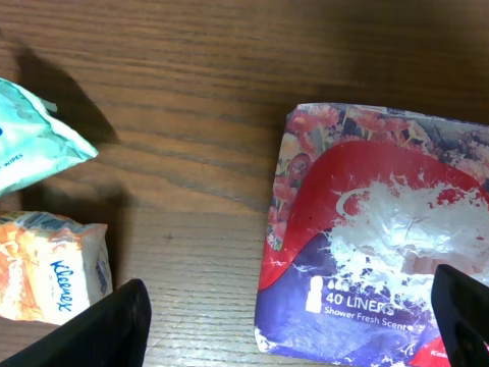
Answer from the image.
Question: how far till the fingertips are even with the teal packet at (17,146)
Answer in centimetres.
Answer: 8.9 centimetres

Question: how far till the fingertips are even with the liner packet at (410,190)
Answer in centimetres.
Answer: 6.1 centimetres

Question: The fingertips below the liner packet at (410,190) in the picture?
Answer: yes

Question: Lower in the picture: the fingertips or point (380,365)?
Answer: point (380,365)

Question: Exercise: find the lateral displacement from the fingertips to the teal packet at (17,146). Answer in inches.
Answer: 5.4 inches to the left

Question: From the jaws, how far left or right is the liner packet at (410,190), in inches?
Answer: 2.3 inches to the right

